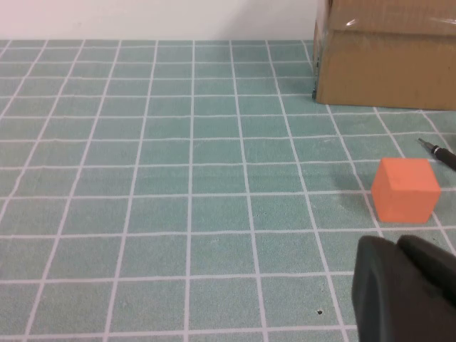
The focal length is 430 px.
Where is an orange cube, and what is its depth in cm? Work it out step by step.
Location: (405, 189)
Endpoints: (371, 189), (439, 191)
Apparent span = sqrt((439 - 371)^2 + (191 - 189)^2) = 68 px
Real span ≈ 5.5 cm
Depth = focal length * real span / apparent span = 430 * 5.5 / 68 = 34.8 cm
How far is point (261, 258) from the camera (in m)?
0.31
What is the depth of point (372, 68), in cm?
44.5
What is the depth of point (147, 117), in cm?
45.3
